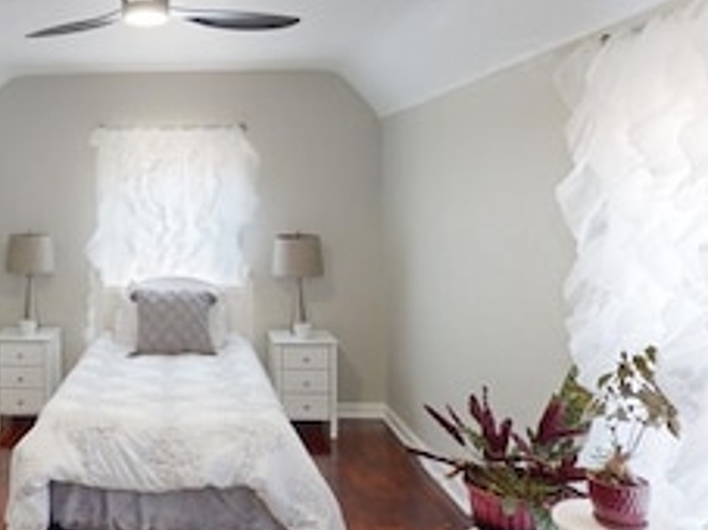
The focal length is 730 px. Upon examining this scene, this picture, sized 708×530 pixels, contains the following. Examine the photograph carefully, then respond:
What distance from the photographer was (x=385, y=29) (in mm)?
3730

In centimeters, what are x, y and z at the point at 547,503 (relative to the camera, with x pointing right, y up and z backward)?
(48, -66, -221)

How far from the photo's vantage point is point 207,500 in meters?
2.94

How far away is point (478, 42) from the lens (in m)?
3.36

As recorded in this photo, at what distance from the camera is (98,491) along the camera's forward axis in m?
2.87

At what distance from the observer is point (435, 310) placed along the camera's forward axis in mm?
4266

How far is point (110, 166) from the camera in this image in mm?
4701

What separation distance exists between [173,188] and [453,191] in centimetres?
188

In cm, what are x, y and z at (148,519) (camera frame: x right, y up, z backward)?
(-87, -106, -288)

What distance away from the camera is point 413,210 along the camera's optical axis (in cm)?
461

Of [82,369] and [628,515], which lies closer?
[628,515]

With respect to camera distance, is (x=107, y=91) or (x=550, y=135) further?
(x=107, y=91)

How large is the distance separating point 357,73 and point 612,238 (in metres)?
2.64

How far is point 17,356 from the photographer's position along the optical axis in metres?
4.32

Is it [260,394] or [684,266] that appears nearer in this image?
[684,266]

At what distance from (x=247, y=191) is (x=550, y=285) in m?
2.44

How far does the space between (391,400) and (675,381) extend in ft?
10.3

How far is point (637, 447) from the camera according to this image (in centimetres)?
237

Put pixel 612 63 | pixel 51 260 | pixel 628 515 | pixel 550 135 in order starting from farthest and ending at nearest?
pixel 51 260, pixel 550 135, pixel 612 63, pixel 628 515

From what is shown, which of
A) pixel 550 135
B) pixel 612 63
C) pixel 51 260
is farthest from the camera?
pixel 51 260

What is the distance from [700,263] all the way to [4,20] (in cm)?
278

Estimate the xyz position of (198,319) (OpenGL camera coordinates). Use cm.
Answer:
(-98, -33, -431)

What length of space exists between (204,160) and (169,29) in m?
1.26
